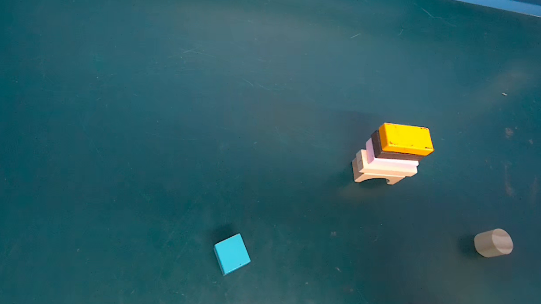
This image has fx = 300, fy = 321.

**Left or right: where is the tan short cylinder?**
right

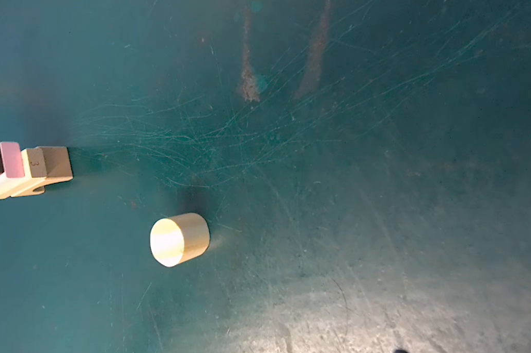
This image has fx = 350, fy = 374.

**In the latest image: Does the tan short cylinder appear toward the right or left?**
left

